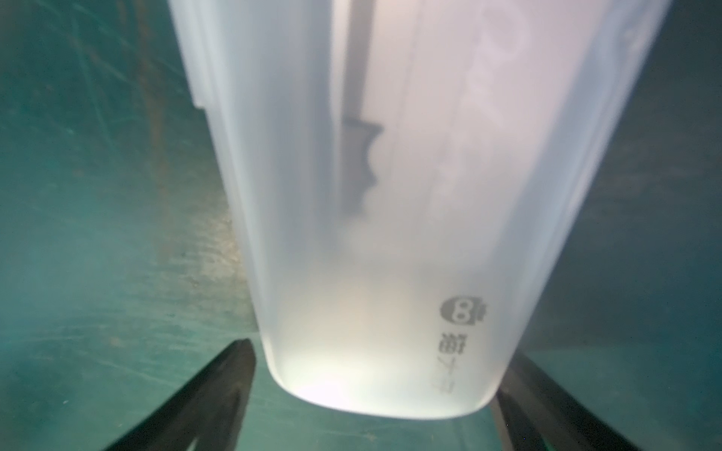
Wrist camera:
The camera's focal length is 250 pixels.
the point at (209, 388) depth from viewpoint ... 6.7 cm.
depth reading for the point at (98, 437) ... 15.5 cm.
depth at the point at (103, 251) ... 8.5 cm.
